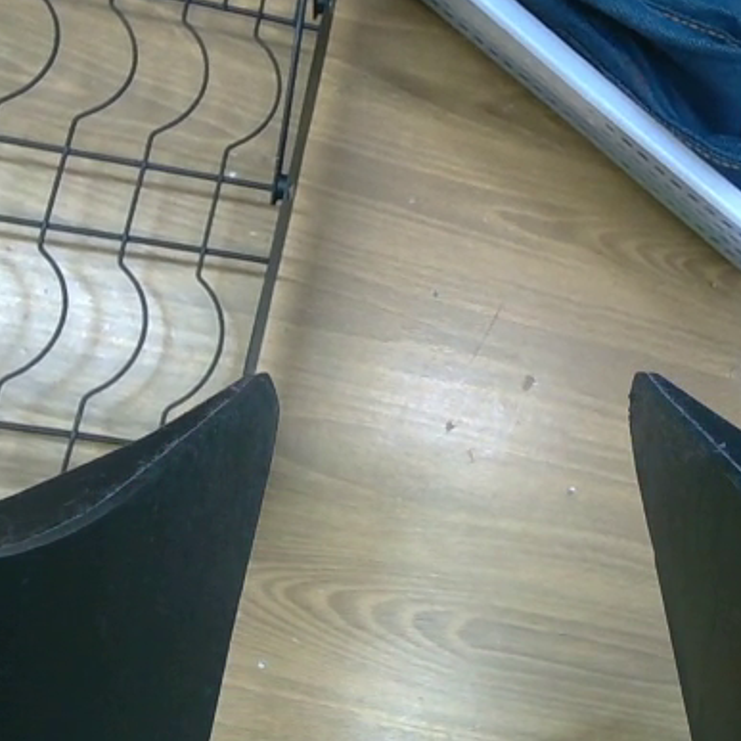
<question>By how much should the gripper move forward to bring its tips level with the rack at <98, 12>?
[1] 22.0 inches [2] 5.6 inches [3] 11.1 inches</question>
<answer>3</answer>
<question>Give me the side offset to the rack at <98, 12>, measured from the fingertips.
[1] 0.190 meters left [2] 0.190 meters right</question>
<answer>1</answer>
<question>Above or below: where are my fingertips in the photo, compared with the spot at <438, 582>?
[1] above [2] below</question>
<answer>1</answer>
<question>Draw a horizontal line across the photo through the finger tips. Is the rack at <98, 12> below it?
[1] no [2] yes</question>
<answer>1</answer>
